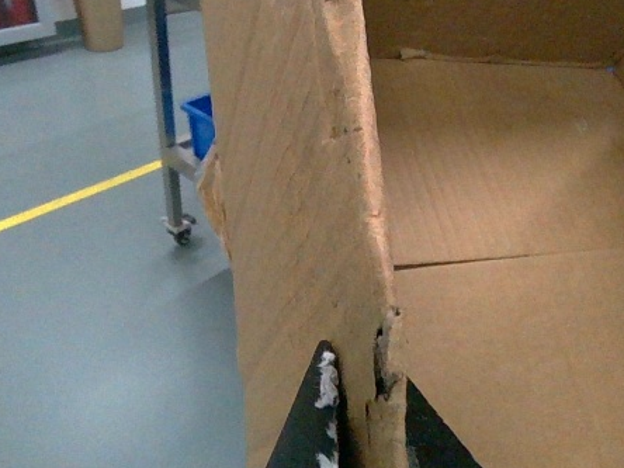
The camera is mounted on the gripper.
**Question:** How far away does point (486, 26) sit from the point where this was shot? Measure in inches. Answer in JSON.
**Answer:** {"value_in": 13.5}

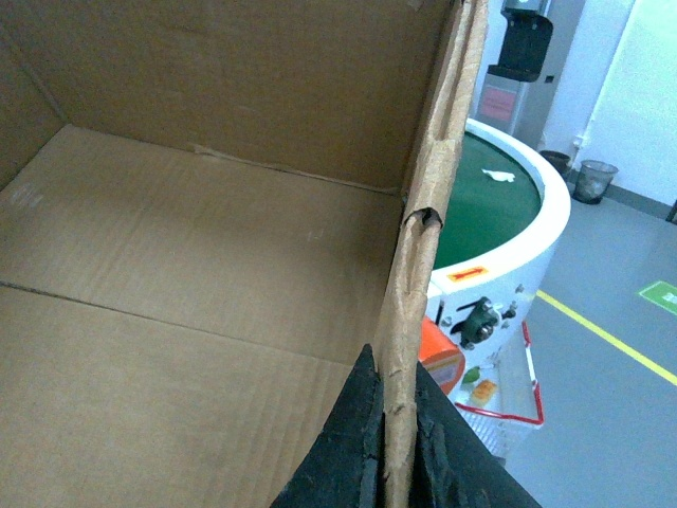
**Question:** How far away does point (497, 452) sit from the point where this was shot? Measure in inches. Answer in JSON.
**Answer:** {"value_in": 55.7}

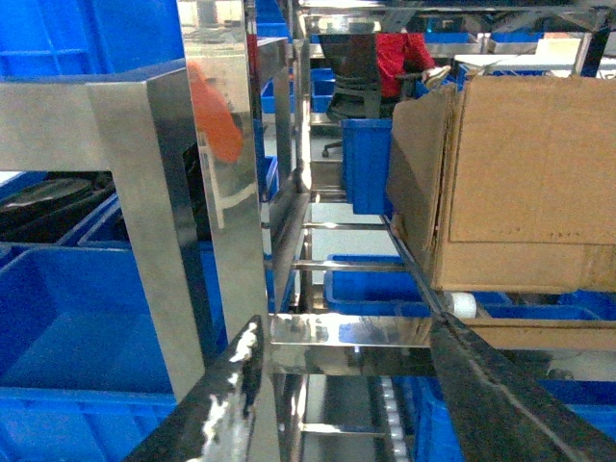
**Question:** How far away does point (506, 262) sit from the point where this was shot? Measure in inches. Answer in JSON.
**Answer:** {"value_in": 14.6}

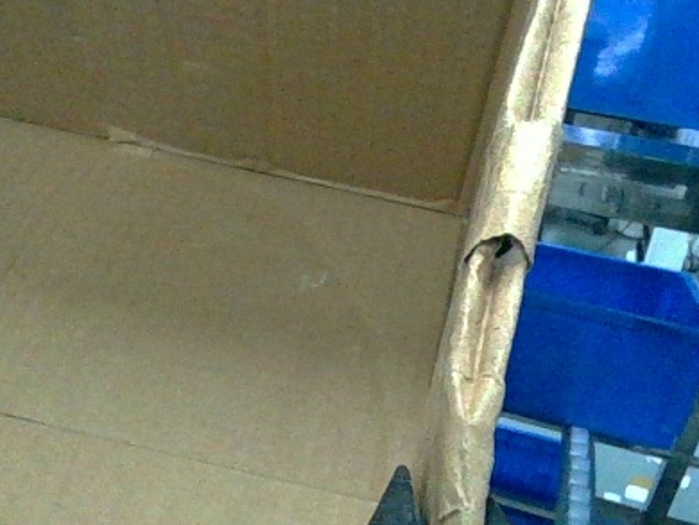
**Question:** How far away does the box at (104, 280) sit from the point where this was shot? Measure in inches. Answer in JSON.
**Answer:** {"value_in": 12.2}

